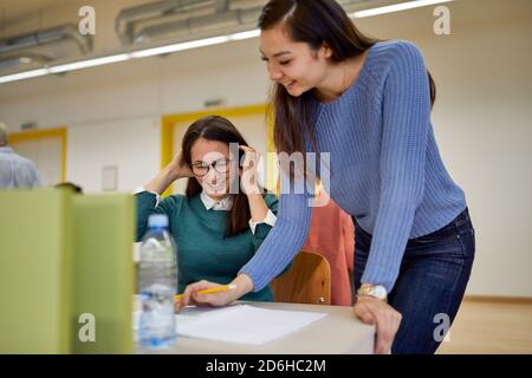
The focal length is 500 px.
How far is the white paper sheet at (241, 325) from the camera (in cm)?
84.7
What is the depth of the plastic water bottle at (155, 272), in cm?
75.0
